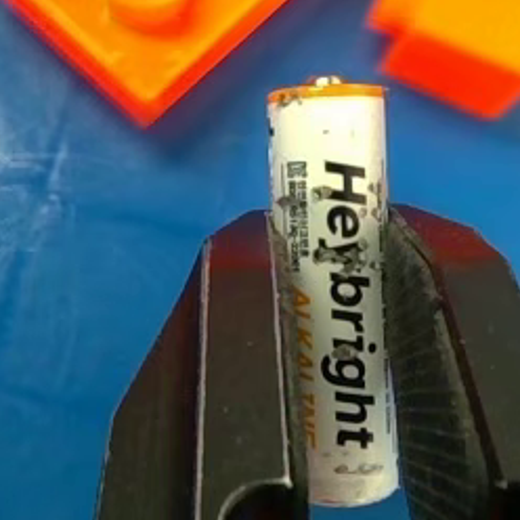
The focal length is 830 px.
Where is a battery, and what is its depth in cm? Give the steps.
Location: (328, 122)
Opposite edges: (325, 78), (340, 503)
Apparent size = sqrt((340 - 325)^2 + (503 - 78)^2) = 425 px
Physical size: about 4.9 cm
Distance = focal length * physical size / apparent size = 830 * 4.9 / 425 = 9.6 cm
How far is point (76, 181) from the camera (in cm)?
12.0
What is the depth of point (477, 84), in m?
0.12
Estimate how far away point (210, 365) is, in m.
0.07
